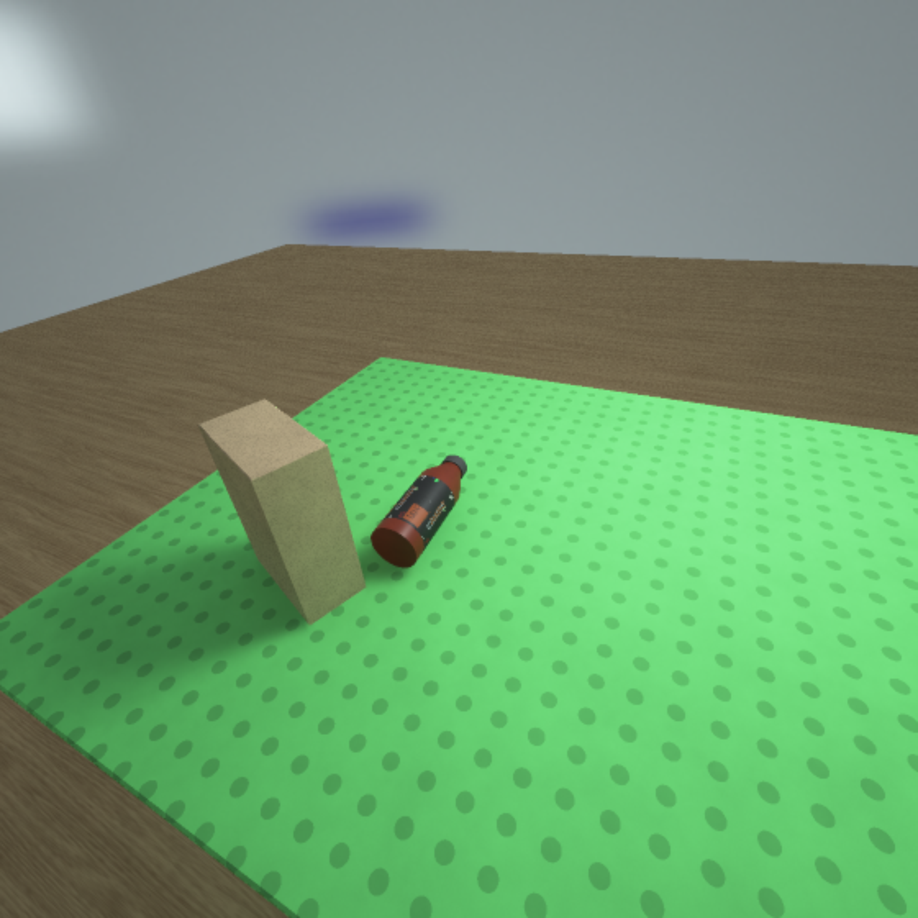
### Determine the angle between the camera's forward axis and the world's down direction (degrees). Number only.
55

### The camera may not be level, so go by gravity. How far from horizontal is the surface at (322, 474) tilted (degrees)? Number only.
90

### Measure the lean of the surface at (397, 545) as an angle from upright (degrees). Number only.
1

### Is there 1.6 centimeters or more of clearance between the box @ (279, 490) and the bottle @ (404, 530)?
yep

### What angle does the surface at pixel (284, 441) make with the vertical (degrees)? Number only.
90

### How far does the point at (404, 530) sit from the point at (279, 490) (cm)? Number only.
13.3

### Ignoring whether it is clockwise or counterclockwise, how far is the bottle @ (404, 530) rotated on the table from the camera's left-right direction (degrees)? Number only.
66

